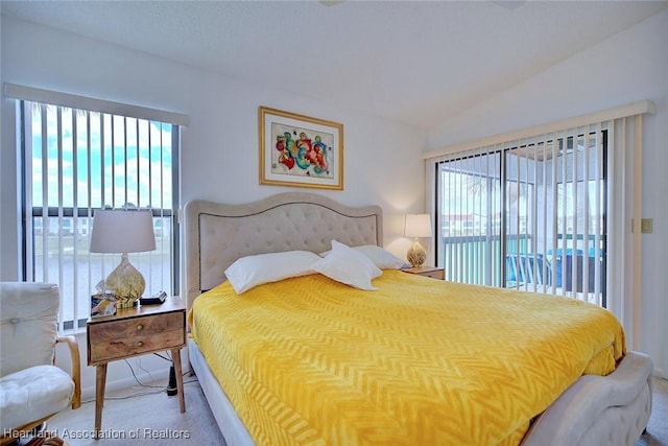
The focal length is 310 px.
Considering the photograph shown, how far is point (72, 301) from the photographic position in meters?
2.15

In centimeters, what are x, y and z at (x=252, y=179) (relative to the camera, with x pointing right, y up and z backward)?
(-73, 39, -280)

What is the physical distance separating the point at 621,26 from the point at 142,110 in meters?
3.84

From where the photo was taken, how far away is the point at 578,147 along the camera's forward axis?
2.85 m

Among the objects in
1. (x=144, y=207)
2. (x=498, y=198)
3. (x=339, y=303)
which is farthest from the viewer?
(x=498, y=198)

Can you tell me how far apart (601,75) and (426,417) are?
11.0 ft

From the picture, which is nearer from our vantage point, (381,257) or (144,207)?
(144,207)

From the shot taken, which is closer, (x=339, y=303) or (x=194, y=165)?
(x=339, y=303)

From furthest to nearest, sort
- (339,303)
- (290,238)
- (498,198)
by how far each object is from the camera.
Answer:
(498,198)
(290,238)
(339,303)

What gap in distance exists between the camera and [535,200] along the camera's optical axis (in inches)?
121

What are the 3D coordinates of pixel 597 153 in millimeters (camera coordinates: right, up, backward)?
(2261, 600, -2697)

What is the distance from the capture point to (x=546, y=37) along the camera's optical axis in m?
2.59

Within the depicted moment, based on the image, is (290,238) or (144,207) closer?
(144,207)

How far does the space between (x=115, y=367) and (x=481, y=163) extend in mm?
3913

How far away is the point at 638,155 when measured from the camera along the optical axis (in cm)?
251

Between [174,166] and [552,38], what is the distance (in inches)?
129

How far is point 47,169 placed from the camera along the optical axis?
2043mm

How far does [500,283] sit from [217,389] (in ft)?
9.87

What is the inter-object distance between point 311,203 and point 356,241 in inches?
25.4

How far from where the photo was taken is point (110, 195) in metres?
2.23

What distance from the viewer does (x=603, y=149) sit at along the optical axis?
107 inches

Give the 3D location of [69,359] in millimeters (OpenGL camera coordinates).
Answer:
(-1768, -914, -2102)

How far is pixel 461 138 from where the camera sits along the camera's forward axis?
12.4ft
